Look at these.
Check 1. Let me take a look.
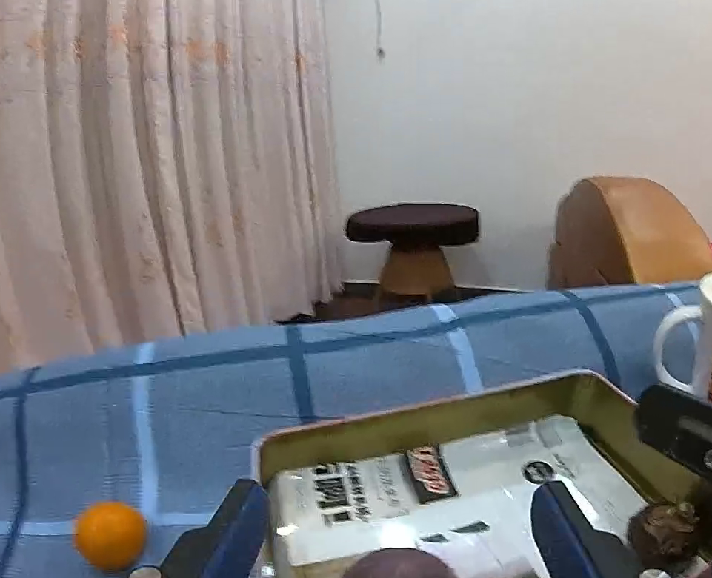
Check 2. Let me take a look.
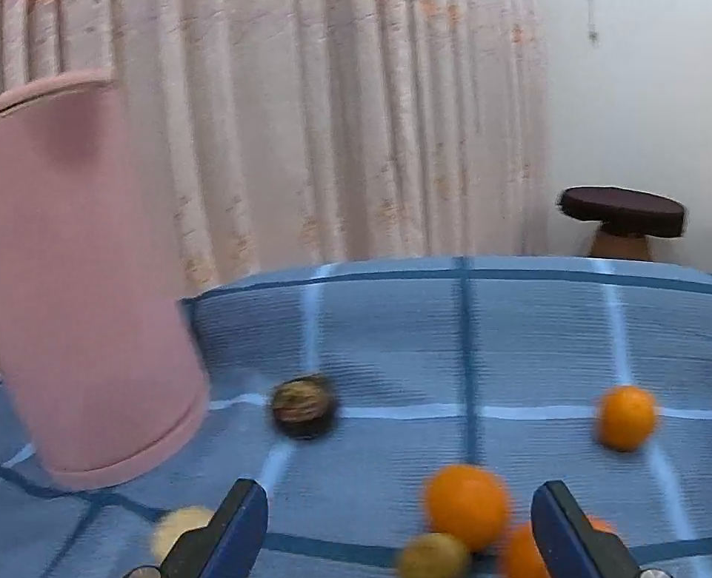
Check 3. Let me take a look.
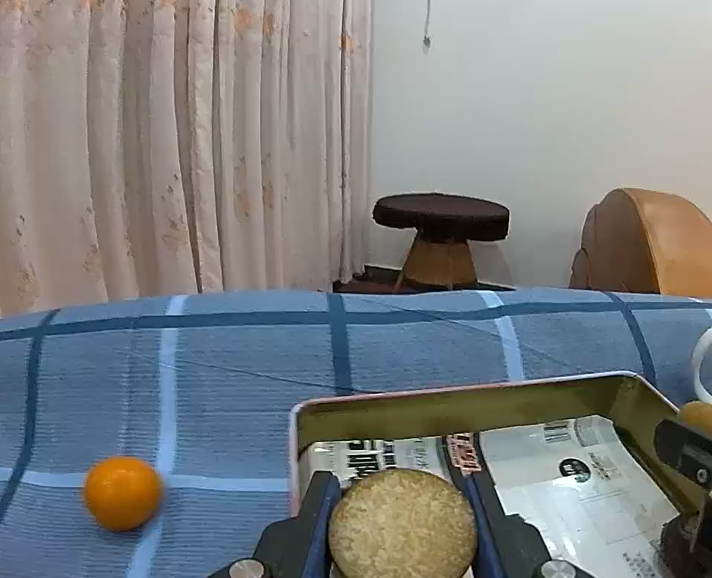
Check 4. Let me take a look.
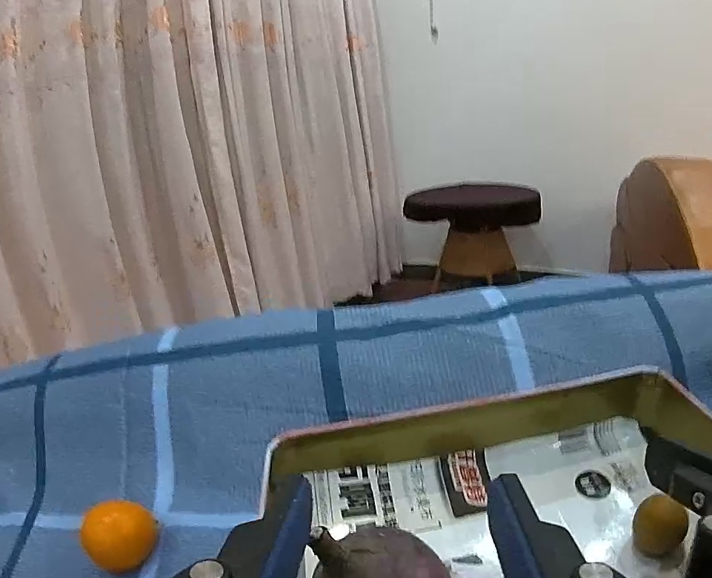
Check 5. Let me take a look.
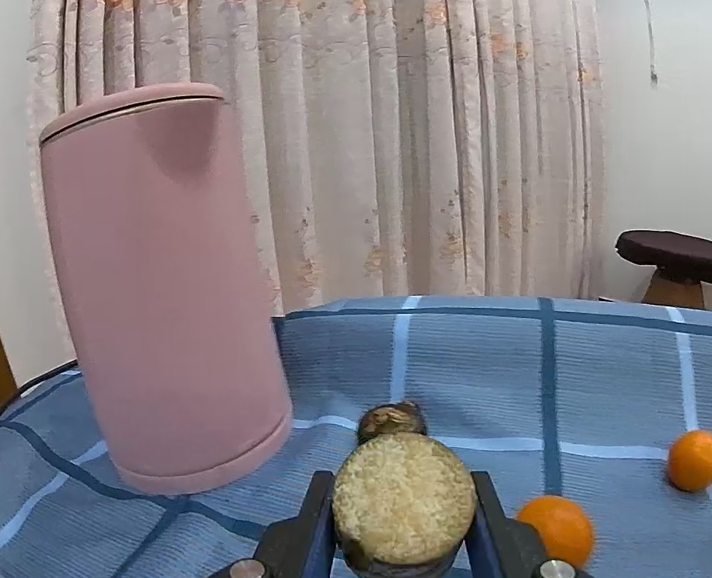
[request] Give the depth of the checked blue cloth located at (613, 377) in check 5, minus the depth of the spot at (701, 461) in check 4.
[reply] 0.17 m
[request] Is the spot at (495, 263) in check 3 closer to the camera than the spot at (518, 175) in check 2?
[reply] no
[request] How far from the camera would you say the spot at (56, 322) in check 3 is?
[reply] 0.27 m
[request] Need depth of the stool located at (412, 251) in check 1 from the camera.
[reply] 2.06 m
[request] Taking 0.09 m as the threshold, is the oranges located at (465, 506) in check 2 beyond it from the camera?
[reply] yes
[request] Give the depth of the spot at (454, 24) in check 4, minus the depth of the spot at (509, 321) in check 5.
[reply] 1.79 m
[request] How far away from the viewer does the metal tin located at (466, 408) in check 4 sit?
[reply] 0.20 m
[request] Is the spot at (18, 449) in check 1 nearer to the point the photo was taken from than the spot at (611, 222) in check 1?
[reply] yes
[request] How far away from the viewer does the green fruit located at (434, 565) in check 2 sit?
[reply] 0.14 m
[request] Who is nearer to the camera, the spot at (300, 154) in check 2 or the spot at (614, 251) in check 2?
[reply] the spot at (300, 154) in check 2
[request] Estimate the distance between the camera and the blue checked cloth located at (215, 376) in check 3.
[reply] 0.26 m
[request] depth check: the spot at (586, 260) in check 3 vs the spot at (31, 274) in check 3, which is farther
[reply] the spot at (586, 260) in check 3
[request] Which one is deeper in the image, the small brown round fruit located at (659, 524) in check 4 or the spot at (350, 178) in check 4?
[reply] the spot at (350, 178) in check 4
